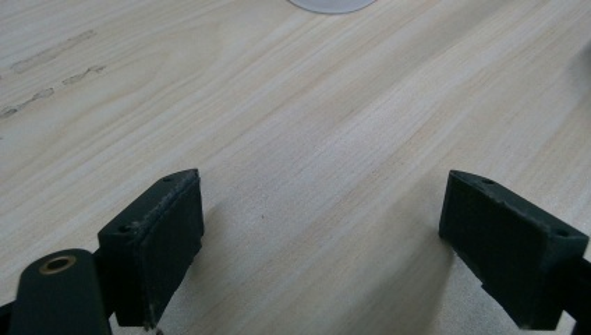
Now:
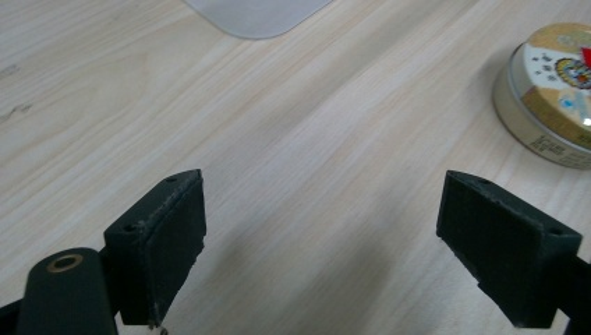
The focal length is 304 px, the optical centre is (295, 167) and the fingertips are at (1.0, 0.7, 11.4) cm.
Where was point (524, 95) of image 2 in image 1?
out of view
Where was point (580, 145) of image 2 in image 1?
out of view
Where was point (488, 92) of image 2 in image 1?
out of view
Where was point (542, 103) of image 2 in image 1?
out of view
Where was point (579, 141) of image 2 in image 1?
out of view
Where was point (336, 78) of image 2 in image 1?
[417, 55]
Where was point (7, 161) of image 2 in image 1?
[79, 116]
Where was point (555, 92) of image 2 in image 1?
out of view
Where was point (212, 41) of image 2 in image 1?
[285, 14]
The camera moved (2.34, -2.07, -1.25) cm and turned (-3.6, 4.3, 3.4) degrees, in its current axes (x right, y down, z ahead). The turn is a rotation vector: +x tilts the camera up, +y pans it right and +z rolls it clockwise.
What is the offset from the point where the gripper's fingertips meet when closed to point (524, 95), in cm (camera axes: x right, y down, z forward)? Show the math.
Same point in image 1: out of view, so can't triangulate
Depth ≈ 13.4 cm
Right of the camera = (x - centre x) × depth / focal length = (524 - 295) × 13.4 / 304 = 10.1 cm
Down from the camera = (y - centre y) × depth / focal length = (95 - 167) × 13.4 / 304 = -3.2 cm
From the fingertips = (right, down, depth) - fingertips = (10.1, -3.2, 13.4) - (1.0, 0.7, 11.4) = (9.1, -3.9, 2.0) cm
Between the fingers? no
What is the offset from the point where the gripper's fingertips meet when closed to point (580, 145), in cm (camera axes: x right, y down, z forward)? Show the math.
Same point in image 1: out of view, so can't triangulate
Depth ≈ 12.7 cm
Right of the camera = (x - centre x) × depth / focal length = (580 - 295) × 12.7 / 304 = 11.9 cm
Down from the camera = (y - centre y) × depth / focal length = (145 - 167) × 12.7 / 304 = -0.9 cm
From the fingertips = (right, down, depth) - fingertips = (11.9, -0.9, 12.7) - (1.0, 0.7, 11.4) = (10.9, -1.6, 1.3) cm
Between the fingers? no
